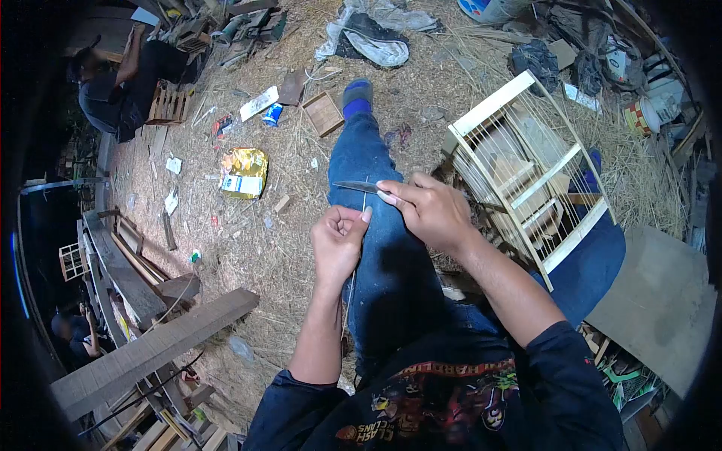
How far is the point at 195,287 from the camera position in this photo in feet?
3.224

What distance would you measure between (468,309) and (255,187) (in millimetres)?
888

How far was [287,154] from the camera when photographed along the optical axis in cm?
86.0

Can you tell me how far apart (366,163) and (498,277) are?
26.4 centimetres

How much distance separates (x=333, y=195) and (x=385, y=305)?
21.1 centimetres

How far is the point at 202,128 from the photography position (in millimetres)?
947

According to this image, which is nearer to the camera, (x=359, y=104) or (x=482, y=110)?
(x=482, y=110)

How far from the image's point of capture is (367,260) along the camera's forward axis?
0.369m

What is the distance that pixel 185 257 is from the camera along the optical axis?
1062mm

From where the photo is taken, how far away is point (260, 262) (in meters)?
0.931

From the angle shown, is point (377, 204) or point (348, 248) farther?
point (377, 204)

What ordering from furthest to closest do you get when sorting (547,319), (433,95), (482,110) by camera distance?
1. (433,95)
2. (482,110)
3. (547,319)

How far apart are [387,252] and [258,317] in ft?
2.857

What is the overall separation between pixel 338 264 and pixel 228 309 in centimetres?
73.3

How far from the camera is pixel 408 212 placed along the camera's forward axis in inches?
12.85

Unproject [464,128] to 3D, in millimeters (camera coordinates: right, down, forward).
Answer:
(149, -164, 319)

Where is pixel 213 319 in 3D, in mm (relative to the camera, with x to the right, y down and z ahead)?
(-584, 326, 679)

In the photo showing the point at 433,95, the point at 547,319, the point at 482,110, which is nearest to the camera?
the point at 547,319

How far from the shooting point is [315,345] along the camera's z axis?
33.8 centimetres

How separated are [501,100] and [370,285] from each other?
1.267 ft

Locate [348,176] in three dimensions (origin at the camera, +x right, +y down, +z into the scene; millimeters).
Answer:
(-34, -87, 355)

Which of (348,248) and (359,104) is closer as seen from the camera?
(348,248)

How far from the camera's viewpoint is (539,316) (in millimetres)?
246
